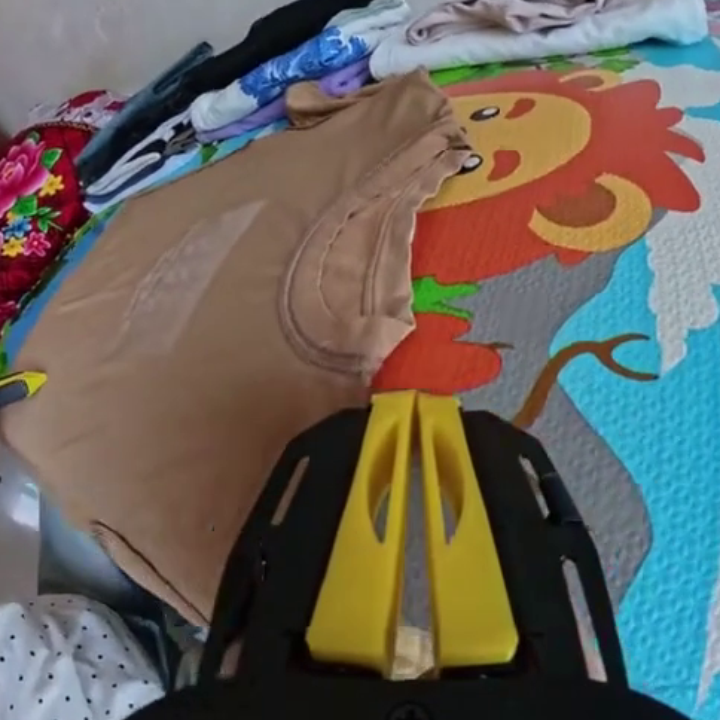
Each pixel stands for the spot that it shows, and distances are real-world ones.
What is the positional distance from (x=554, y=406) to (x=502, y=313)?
0.07 meters

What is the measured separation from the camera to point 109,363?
437mm

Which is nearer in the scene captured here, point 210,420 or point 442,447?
point 442,447

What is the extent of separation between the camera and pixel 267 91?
63.7 cm

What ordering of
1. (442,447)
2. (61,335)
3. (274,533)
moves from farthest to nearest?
(61,335) → (442,447) → (274,533)

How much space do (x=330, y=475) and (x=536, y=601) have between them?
0.160 ft

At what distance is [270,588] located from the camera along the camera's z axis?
65 millimetres

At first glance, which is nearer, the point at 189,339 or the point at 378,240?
the point at 378,240

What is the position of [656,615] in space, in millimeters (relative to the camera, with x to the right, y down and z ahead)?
(115, 99, 118)

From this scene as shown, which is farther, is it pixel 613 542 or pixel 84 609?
pixel 84 609

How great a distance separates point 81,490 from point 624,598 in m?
0.44

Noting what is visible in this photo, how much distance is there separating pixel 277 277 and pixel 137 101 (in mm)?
755

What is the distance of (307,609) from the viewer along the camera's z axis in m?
0.06

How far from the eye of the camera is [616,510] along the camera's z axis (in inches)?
5.83

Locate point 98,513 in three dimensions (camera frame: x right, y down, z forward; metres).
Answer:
(-0.233, 0.127, 0.316)

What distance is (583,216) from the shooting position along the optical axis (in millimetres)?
247

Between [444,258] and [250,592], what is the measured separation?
0.25 m

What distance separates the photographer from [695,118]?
0.852ft

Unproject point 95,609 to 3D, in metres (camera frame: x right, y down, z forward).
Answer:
(-0.378, 0.329, 0.456)

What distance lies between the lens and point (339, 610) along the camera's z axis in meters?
0.06

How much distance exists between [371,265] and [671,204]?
21.5 centimetres

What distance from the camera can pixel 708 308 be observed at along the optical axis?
0.17 meters

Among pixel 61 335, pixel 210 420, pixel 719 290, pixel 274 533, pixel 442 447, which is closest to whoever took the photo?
pixel 274 533
